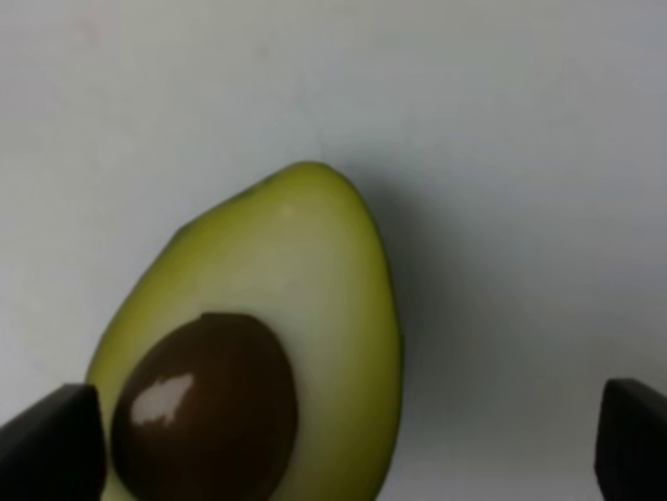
> What's the range from the camera to the point at (155,223) (millimeters)? Number only.
162
> Could you figure out which of the point at (539,473) and the halved avocado at (272,314) is farther away?
point at (539,473)
> i need the depth for the point at (379,453)
(Unit: millimeters) Number only.
111
